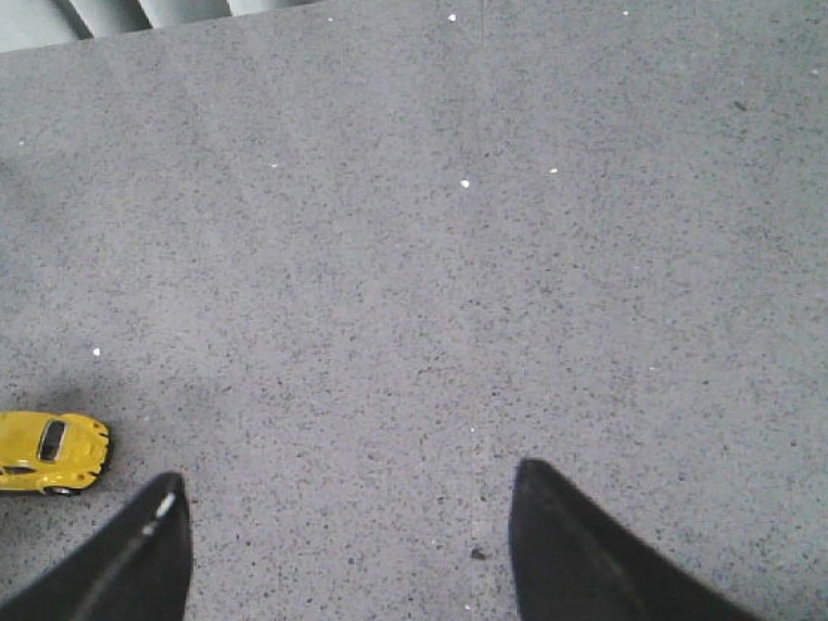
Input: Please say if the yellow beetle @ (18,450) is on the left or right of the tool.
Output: Left.
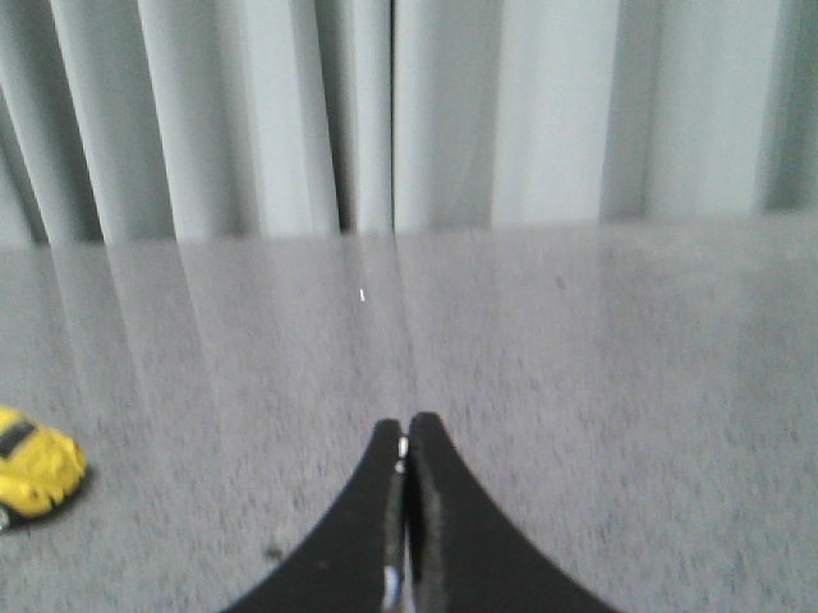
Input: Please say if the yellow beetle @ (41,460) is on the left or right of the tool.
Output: Left.
